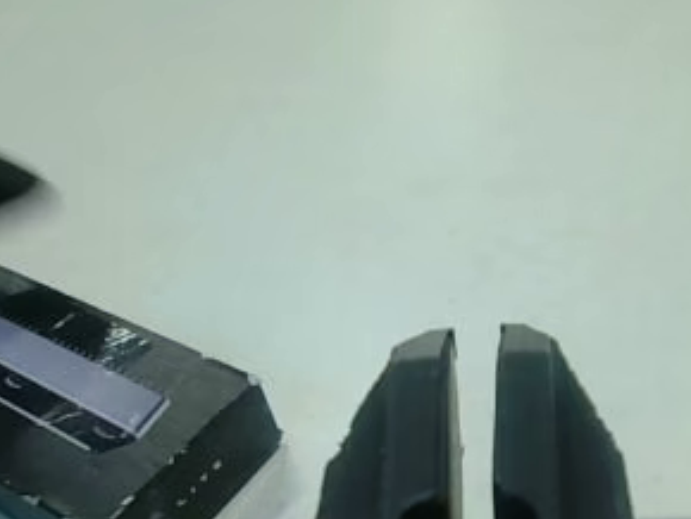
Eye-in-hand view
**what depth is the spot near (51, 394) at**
About 196 mm.

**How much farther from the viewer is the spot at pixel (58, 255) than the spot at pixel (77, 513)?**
130 mm farther.

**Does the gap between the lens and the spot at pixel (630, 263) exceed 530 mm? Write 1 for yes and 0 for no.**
0

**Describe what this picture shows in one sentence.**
Two dark gripper fingers point over a pale, plain surface, with a worn black boxy object bearing a light purple strip at the lower left and a dark pointed shape at the left edge.

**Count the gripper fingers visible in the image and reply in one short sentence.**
There are two gripper fingers visible.

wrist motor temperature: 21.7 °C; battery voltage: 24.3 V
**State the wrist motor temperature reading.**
21.7 °C

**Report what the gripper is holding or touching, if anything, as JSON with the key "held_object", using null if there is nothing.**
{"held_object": null}

